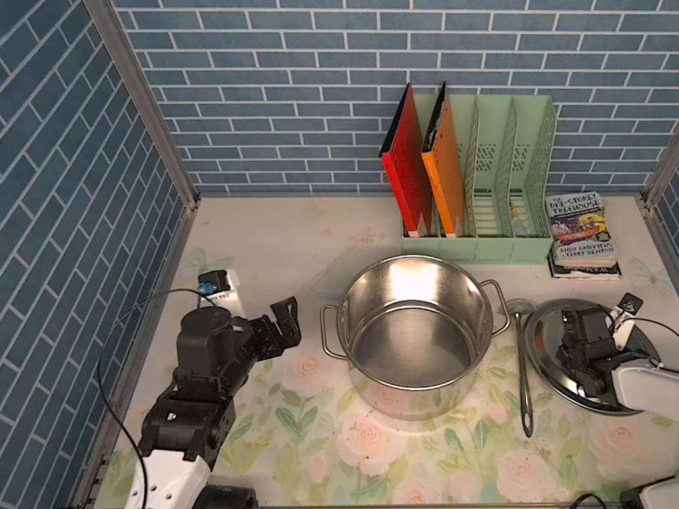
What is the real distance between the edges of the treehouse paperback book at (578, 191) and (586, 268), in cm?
20.7
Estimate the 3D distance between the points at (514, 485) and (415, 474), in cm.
16.7
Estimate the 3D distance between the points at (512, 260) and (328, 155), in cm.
50.2
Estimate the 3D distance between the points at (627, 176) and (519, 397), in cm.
67.1
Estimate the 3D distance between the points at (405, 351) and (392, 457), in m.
0.204
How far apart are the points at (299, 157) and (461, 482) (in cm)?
78.8
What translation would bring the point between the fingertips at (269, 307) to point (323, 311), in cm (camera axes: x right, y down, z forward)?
7.9, 1.2, 3.9
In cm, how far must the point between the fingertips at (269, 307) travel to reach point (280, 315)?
9.6
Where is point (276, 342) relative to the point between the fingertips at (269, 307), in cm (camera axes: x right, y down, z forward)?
3.6, 3.4, -9.8
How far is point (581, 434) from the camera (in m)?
0.863
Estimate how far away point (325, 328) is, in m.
0.799
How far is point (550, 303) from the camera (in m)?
1.024
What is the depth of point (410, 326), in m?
0.966
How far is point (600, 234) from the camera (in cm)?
109.1
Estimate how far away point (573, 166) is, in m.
1.205
